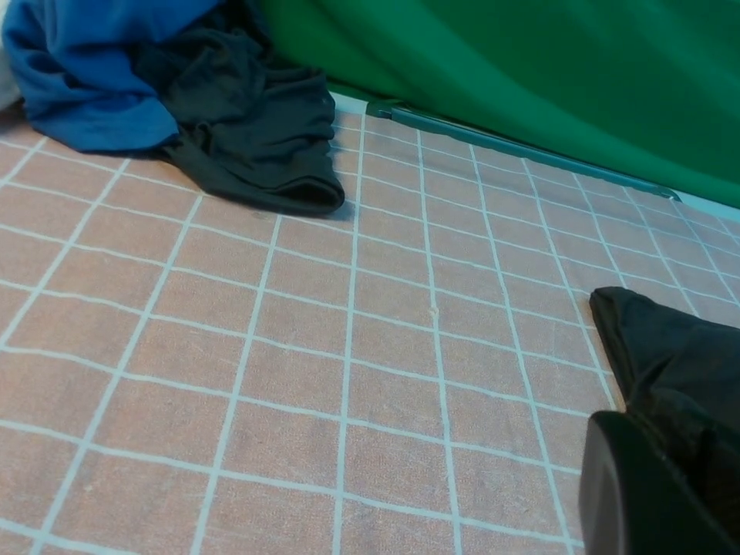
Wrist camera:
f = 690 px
Where along the depth axis is the point at (272, 55), counting from the camera? Roughly is fine. Write numbers in words.
=> twenty-three inches
need distance the point at (272, 55) to the point at (657, 510)
Roughly is fine. Write numbers in words.
=> twenty-two inches
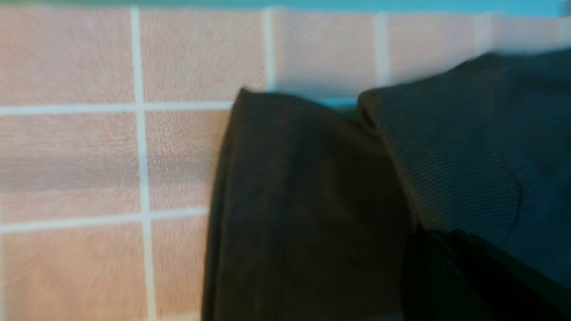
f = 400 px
Where along the depth axis is the point at (267, 127), counting from the camera? Roughly is fine. Write numbers in words.
=> six inches
need distance the point at (504, 102) to the point at (23, 148)
Roughly is fine. Write numbers in words.
=> seven inches
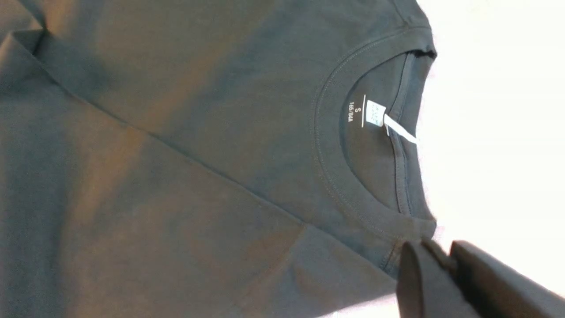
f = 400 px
Where along the depth axis is the point at (492, 35), counting from the camera? Roughly is fine. Write numbers in words.
=> fourteen inches
need distance the point at (492, 35) to the point at (312, 92)
Roughly is fine. Write numbers in words.
=> seven inches
